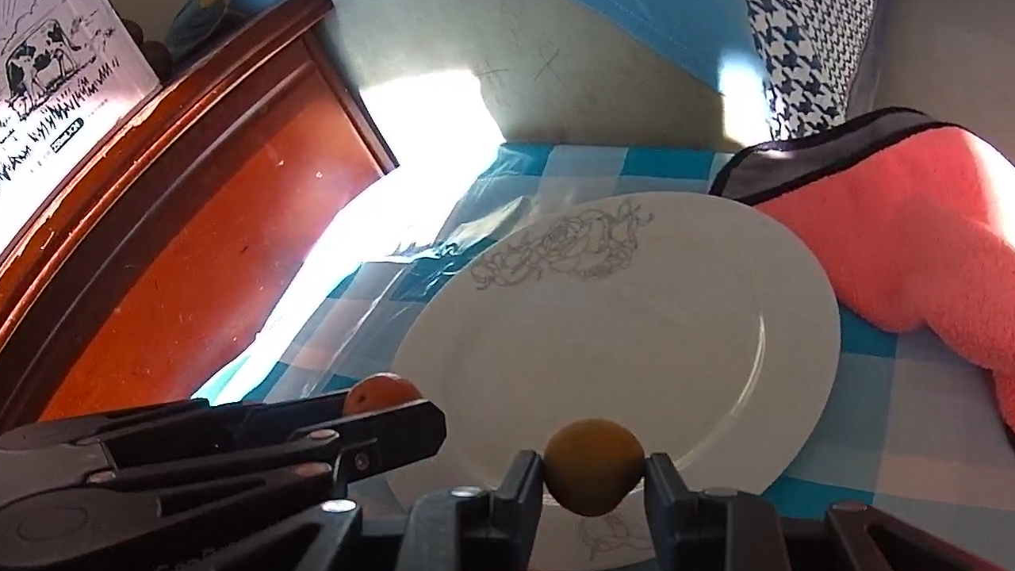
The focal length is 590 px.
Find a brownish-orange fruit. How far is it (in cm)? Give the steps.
Pixel: (595, 457)
Edge pixels: (557, 501), (624, 428)
Apparent span = √((624 − 557)² + (501 − 428)²) = 99 px
Real span ≈ 2.4 cm
Distance = focal length × real span / apparent span = 590 × 2.4 / 99 = 14.3 cm
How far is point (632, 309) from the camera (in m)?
0.271
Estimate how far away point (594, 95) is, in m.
0.351
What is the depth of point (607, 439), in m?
0.140
